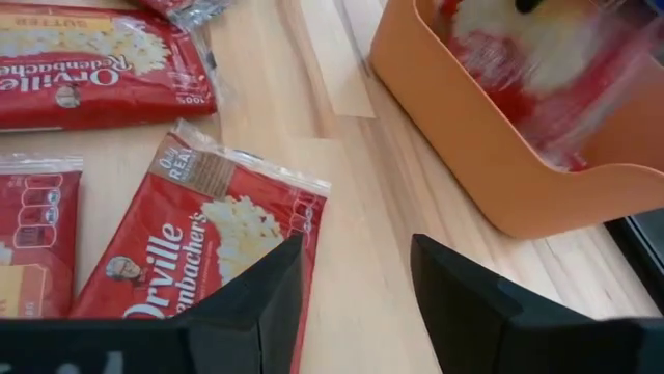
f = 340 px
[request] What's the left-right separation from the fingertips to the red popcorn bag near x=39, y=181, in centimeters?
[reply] 15.0 left
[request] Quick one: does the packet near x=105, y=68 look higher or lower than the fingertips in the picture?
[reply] higher
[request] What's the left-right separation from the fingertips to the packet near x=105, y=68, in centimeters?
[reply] 14.4 left
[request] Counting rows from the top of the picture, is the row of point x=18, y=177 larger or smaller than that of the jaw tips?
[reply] smaller
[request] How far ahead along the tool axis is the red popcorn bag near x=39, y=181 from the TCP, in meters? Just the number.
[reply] 0.055
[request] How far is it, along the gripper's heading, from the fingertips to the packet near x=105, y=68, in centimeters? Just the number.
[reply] 11.5
